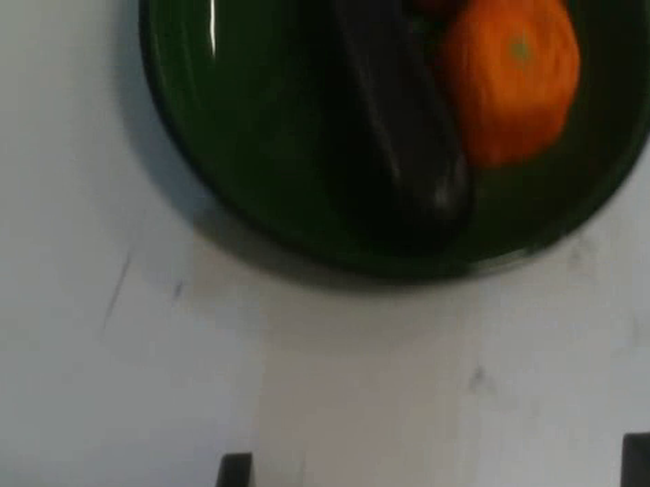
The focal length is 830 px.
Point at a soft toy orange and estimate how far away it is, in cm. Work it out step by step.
Position in the image: (508, 51)
Edge pixels: (444, 83), (578, 83)
Size in pixels = 578 − 444 = 134 px
True size ≈ 5.3 cm
Distance from the camera = focal length × true size / size in pixels = 830 × 5.3 / 134 = 32.8 cm
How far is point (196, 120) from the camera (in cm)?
34.8
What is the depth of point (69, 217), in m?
0.34
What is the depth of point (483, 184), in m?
0.36
